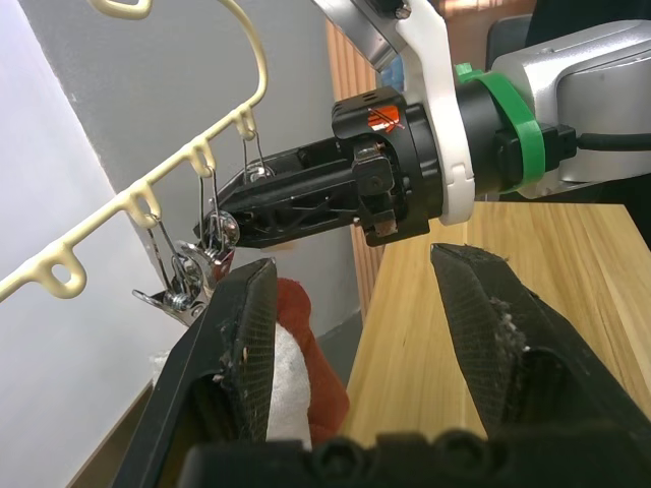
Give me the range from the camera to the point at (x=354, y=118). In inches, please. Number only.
5.8
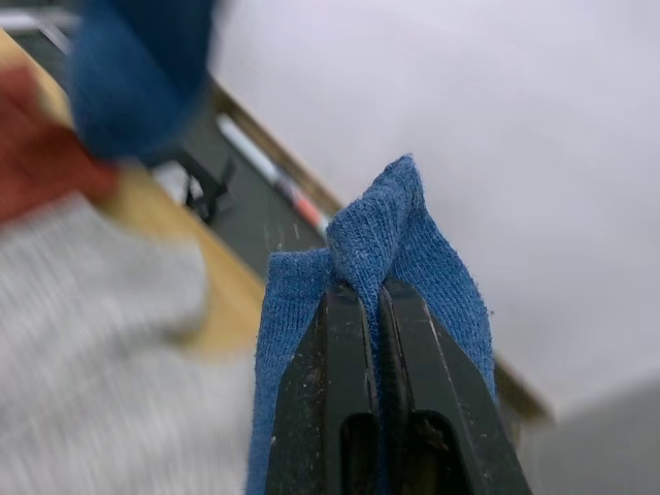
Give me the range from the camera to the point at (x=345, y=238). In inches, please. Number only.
3.9
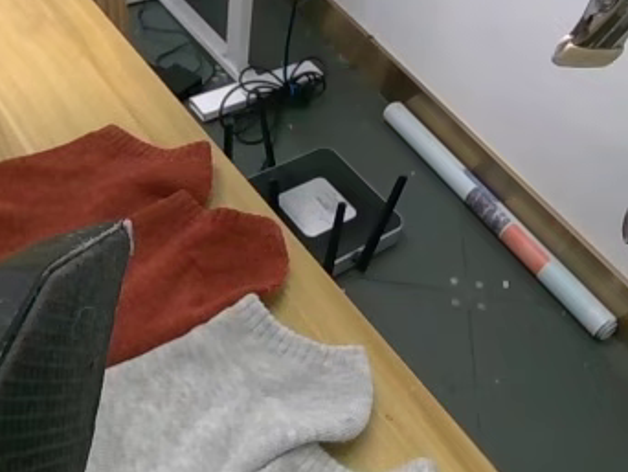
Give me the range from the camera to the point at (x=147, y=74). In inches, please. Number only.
20.2
